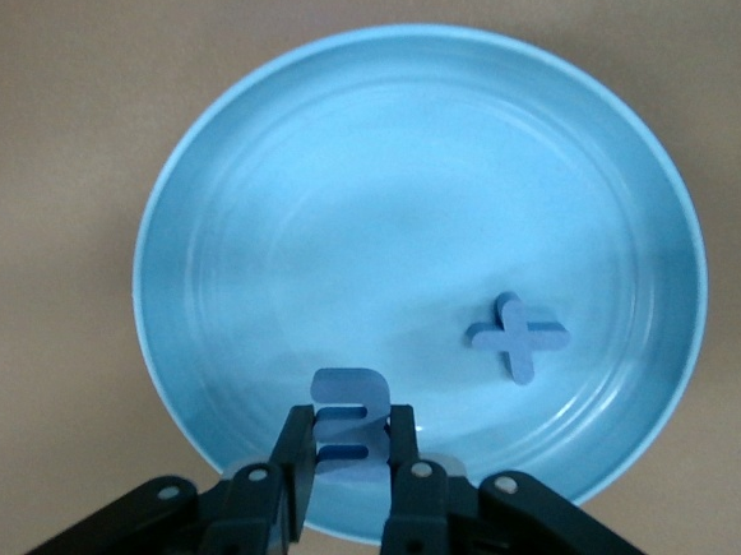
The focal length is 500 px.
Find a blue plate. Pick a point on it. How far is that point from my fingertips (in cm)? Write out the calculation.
Where the fingertips would meet: at (351, 430), depth ≈ 16.4 cm
Blue plate: at (397, 175), depth ≈ 17.5 cm
Forward = object depth − fingertip depth = 17.5 − 16.4 = 1.1 cm
Right of the fingertips ≈ 1.5 cm
Down from the fingertips ≈ -8.6 cm
Total distance = √(forward² + right² + down²) = √(1.1² + 1.5² + (-8.6)²) = 8.8 cm
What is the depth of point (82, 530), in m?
0.096
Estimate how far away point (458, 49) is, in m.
0.147
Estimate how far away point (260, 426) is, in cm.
20.3
